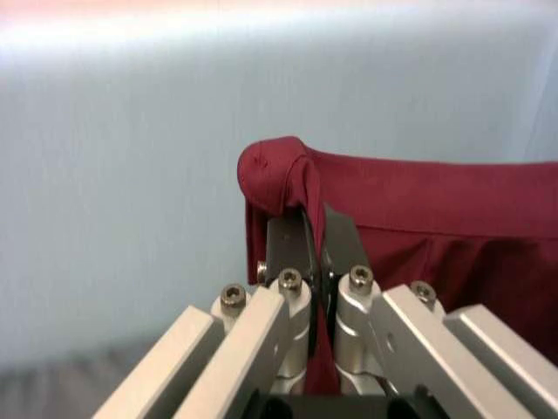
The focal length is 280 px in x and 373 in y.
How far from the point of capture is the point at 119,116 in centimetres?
36.6

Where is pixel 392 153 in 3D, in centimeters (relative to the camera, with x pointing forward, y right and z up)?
(50.4, 20.9, 7.7)

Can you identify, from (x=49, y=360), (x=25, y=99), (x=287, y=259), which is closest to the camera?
(x=287, y=259)

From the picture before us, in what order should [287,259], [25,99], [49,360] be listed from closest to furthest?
[287,259], [25,99], [49,360]

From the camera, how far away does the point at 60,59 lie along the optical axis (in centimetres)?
33.8

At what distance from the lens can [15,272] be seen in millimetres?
385

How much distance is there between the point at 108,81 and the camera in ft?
1.160

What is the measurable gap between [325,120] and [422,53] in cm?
18.4

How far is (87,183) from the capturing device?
37.7 cm

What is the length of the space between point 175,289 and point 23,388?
0.814 ft

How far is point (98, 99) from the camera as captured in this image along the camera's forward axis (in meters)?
0.355

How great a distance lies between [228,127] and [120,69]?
0.145 m

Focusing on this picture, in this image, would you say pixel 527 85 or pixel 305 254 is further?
pixel 527 85

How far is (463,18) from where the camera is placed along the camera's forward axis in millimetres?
467

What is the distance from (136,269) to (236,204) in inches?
6.67

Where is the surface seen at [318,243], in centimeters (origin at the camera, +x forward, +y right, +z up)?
(10.7, 1.6, -0.9)

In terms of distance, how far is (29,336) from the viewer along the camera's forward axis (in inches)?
16.38

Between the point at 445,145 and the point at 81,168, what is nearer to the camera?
the point at 81,168

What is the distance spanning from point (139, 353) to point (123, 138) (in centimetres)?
27.3

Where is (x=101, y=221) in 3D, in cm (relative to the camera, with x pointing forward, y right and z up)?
(39.6, -24.5, -1.1)

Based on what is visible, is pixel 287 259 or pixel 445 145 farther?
pixel 445 145

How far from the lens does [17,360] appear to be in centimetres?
42.3

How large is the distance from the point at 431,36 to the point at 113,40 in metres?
0.470
